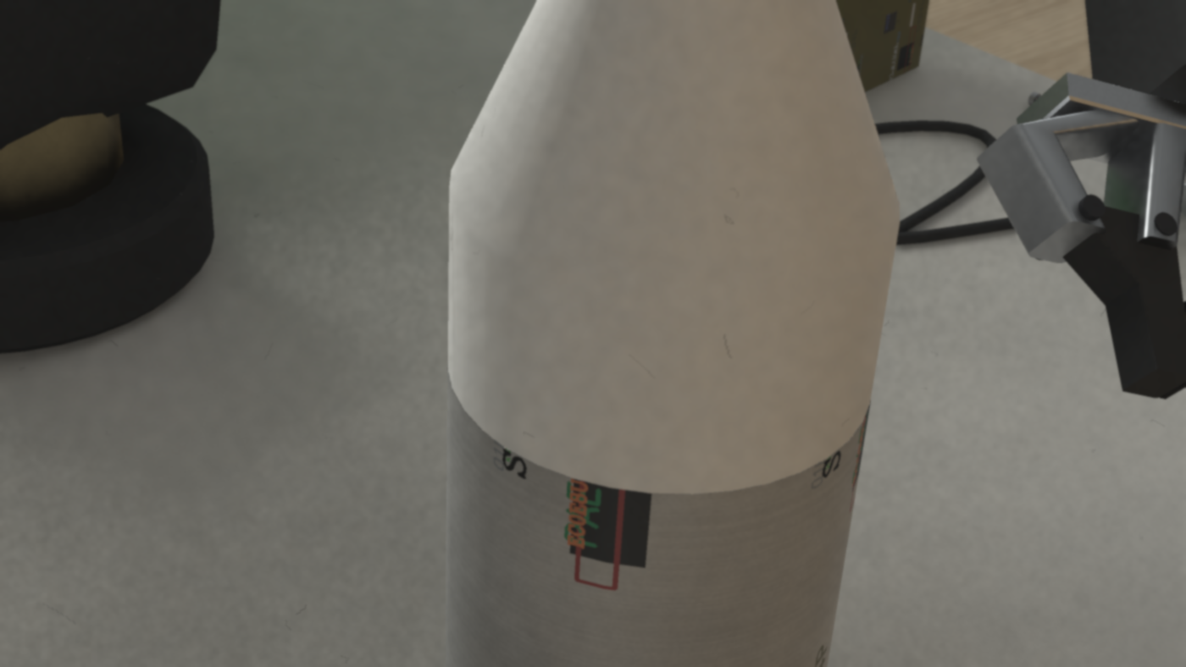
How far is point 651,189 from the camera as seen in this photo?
0.262 m

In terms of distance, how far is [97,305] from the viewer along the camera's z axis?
22.72 inches

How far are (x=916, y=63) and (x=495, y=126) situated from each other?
1.844 ft

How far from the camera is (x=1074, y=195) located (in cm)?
30.7

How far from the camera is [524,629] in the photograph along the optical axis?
0.308 metres

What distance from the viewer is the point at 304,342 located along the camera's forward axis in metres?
0.590

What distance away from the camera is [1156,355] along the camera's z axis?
0.302 m

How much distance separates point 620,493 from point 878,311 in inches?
2.07

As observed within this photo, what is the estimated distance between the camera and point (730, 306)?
265mm

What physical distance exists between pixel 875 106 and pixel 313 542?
1.235ft

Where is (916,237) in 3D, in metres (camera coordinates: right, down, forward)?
(0.123, -0.037, 0.666)

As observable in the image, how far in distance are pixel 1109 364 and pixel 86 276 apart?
1.133 feet

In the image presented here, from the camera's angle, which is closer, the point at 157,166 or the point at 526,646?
the point at 526,646

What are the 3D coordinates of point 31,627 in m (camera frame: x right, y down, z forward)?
(-0.149, 0.078, 0.466)

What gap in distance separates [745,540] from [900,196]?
0.431 meters

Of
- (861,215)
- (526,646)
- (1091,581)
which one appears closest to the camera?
(861,215)

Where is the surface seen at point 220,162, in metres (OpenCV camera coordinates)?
(-0.148, -0.068, 0.698)

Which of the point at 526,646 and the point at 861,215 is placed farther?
the point at 526,646

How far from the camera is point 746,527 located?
0.290 metres

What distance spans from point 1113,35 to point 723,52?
0.123 metres

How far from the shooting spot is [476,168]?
0.925ft

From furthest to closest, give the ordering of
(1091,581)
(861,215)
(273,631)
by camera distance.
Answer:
(1091,581) → (273,631) → (861,215)

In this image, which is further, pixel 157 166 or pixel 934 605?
pixel 157 166
